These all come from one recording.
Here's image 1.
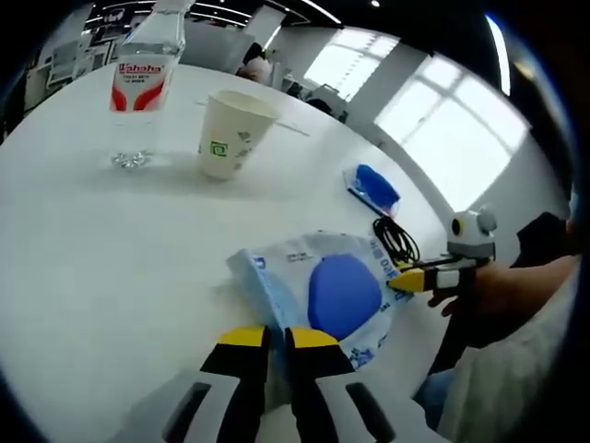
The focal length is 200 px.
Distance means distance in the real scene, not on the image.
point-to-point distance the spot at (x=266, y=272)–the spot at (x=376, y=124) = 305.1 centimeters
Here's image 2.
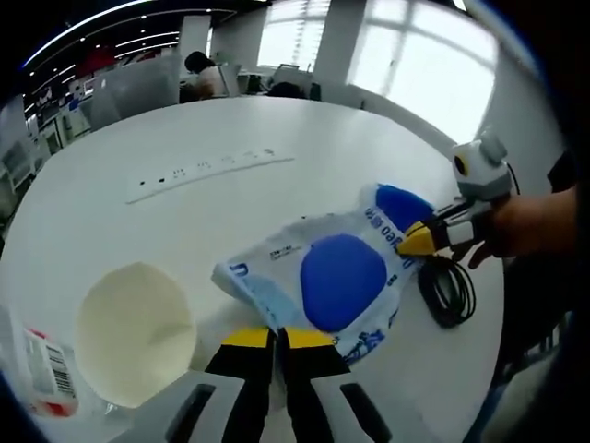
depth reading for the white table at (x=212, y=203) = 23.2 centimeters
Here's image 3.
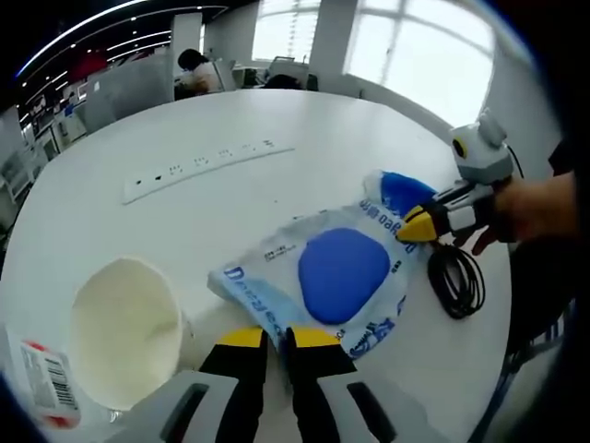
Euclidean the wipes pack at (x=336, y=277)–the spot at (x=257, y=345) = 9.7 centimeters
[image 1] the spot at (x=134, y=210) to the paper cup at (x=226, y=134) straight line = 10.4 centimeters
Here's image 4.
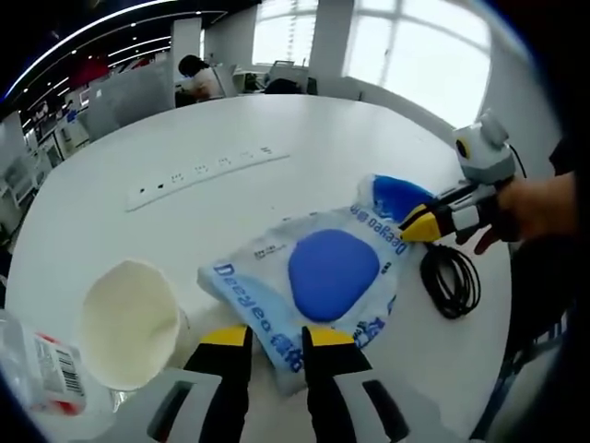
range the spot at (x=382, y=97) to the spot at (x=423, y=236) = 234.3 centimeters
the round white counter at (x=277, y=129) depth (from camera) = 41.0 centimeters
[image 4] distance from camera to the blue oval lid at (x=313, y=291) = 16.2 centimeters
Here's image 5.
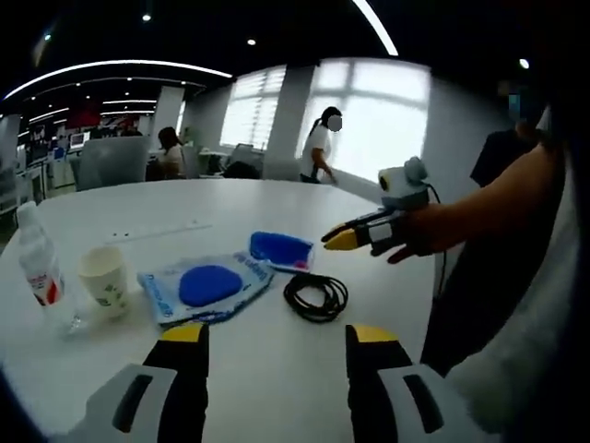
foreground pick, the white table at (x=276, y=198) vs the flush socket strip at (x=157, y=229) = the flush socket strip
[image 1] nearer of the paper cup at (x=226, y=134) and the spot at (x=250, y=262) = the spot at (x=250, y=262)
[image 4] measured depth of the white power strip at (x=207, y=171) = 28.5 centimeters
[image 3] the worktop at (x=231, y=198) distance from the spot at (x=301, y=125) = 28.1 centimeters
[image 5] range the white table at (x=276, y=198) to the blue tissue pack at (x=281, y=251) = 46.7 centimeters
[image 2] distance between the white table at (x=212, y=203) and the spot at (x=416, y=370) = 30.5 centimeters
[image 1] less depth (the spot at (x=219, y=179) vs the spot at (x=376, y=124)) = the spot at (x=219, y=179)
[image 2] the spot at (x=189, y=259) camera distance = 17.7 centimeters
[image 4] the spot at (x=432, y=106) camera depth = 127.9 centimeters
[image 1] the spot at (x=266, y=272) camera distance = 13.1 centimeters
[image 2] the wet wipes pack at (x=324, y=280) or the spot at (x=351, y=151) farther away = the spot at (x=351, y=151)
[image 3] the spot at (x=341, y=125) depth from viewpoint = 44.4 centimeters
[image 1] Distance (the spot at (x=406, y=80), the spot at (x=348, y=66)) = 118.2 centimeters
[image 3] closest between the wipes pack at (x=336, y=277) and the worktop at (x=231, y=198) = the wipes pack
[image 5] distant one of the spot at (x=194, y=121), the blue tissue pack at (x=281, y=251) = the spot at (x=194, y=121)
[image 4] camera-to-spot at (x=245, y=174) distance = 28.4 centimeters
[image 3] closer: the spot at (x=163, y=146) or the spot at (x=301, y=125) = the spot at (x=163, y=146)
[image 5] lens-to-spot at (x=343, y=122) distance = 224.5 centimeters
